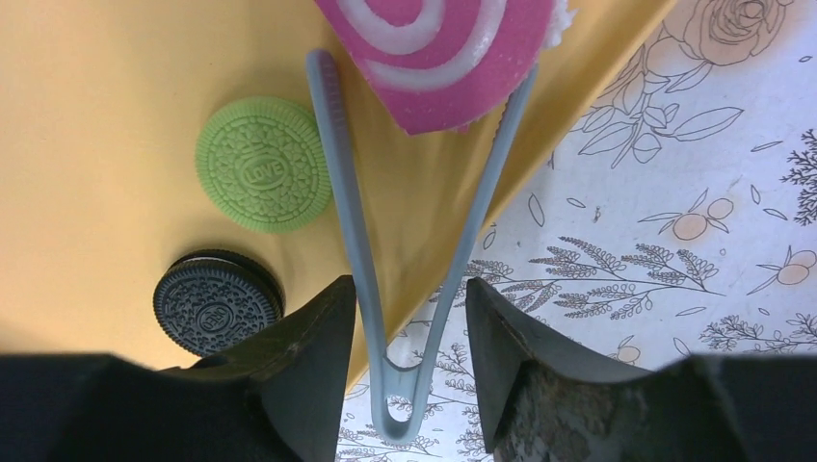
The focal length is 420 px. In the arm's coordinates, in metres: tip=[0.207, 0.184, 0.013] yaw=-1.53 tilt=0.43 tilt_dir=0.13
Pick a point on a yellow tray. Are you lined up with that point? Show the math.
Yellow tray: pixel (123, 69)
Spot straight below the gripper: (410, 278)
Offset right in the picture ≈ -0.087 m
Offset up in the picture ≈ 0.073 m
Picture right, in the arm's axes = (cos(yaw), sin(yaw)) = (cos(-1.53), sin(-1.53)) = (0.041, -0.999)
Picture up, in the arm's axes = (-sin(yaw), cos(yaw)) = (0.999, 0.041)
Move = offset right × picture right + offset up × picture up = -0.087 × (0.041, -0.999) + 0.073 × (0.999, 0.041) = (0.069, 0.090) m
New position = tip + move = (0.207, 0.184) + (0.069, 0.090) = (0.276, 0.274) m
Distance to move = √(0.069² + 0.090²) = 0.113 m
Lined up (within 0.02 m)? 0.113 ≥ 0.02, so no
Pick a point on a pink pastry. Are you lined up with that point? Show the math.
Pink pastry: pixel (443, 53)
Spot straight below the gripper: (410, 278)
Offset right in the picture ≈ 0.009 m
Offset up in the picture ≈ 0.078 m
Picture right, in the arm's axes = (cos(yaw), sin(yaw)) = (cos(-1.53), sin(-1.53)) = (0.041, -0.999)
Picture up, in the arm's axes = (-sin(yaw), cos(yaw)) = (0.999, 0.041)
Move = offset right × picture right + offset up × picture up = 0.009 × (0.041, -0.999) + 0.078 × (0.999, 0.041) = (0.078, -0.006) m
New position = tip + move = (0.207, 0.184) + (0.078, -0.006) = (0.285, 0.178) m
Distance to move = √(0.078² + (-0.006)²) = 0.078 m
Lined up (within 0.02 m)? 0.078 ≥ 0.02, so no
